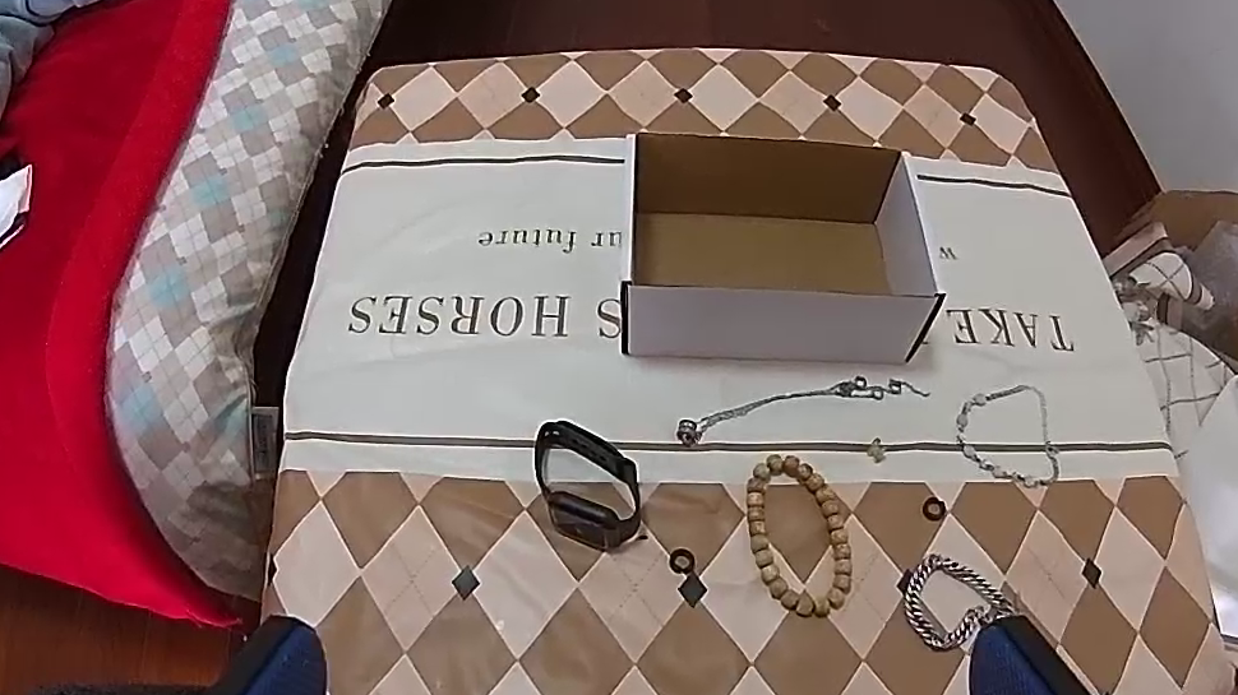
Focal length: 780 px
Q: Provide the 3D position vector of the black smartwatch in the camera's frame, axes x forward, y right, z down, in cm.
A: [39.3, -3.0, 6.4]
